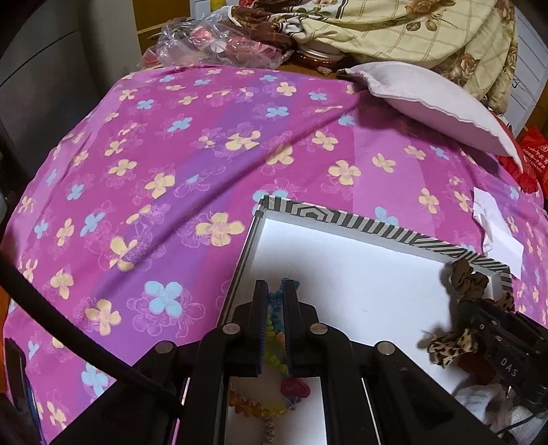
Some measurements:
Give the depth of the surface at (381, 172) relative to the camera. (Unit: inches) 10 inches
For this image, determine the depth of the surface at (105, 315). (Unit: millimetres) 149 millimetres
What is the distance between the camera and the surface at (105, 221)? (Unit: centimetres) 20 centimetres
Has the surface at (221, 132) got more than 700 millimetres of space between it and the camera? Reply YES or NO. NO
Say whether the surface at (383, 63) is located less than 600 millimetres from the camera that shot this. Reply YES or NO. YES
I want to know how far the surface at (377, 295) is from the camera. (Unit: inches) 7 inches
